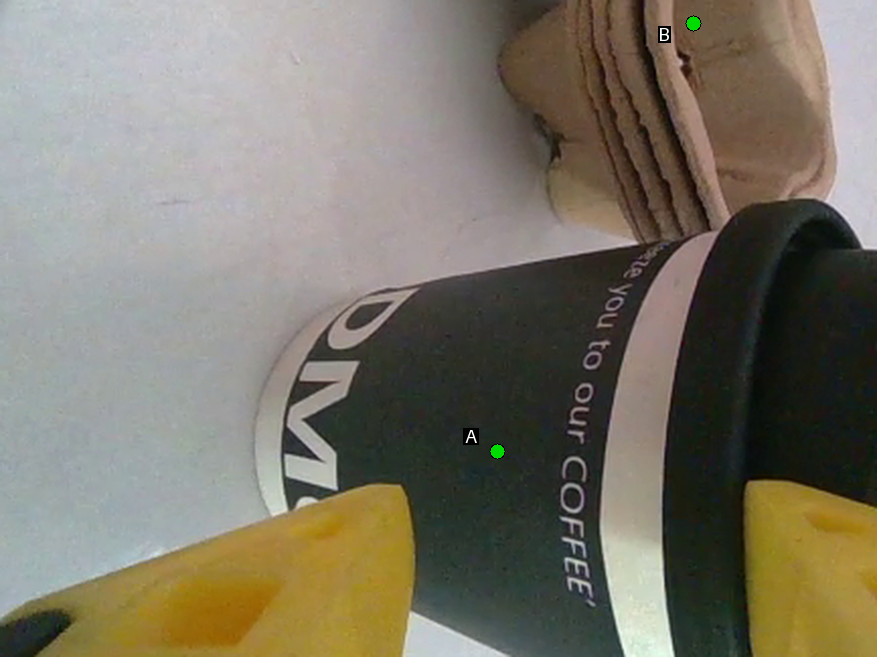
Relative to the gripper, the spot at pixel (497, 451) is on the left.
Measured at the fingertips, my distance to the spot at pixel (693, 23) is 20.4 centimetres.
